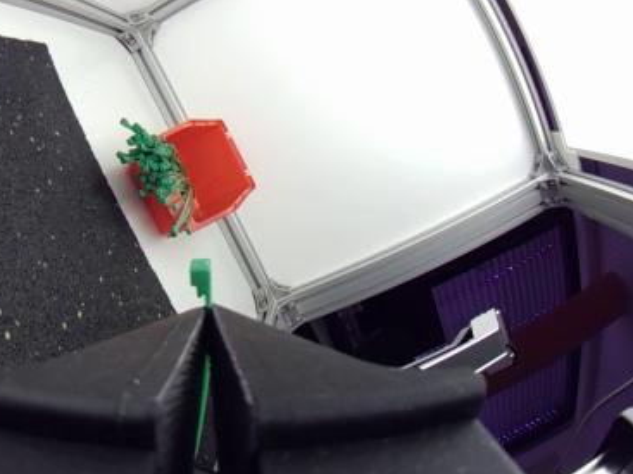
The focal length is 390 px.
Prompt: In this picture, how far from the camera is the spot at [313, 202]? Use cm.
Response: I'd say 85.1 cm.

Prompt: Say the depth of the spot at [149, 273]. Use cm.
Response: The camera is 45.9 cm from the spot at [149, 273].

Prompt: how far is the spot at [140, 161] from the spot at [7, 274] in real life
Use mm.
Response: It's about 217 mm.

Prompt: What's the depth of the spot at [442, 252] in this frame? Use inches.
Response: Its depth is about 33.6 in.

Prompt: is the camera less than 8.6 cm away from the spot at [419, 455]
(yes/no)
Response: Yes.

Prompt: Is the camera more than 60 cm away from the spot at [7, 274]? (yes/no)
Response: No.

